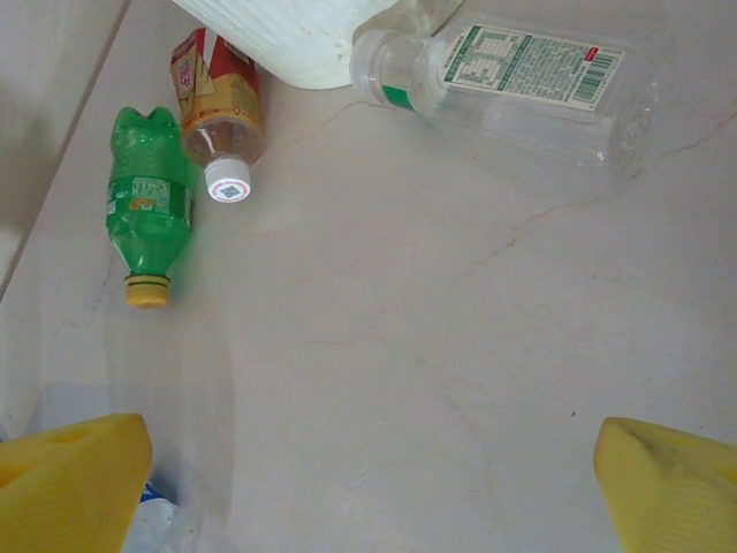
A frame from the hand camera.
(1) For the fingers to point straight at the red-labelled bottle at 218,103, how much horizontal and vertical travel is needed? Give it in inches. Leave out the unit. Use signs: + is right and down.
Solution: [-4.3, -1.5]
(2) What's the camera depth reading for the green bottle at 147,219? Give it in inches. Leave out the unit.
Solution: 13.4
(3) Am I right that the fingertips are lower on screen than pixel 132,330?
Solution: yes
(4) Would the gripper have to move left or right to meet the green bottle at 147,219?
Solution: left
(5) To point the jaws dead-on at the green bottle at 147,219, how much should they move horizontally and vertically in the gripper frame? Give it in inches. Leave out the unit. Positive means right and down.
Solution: [-6.6, 1.7]
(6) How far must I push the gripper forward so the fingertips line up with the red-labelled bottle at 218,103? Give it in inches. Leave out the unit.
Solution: 10.6
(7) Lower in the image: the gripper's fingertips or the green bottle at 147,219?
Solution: the gripper's fingertips
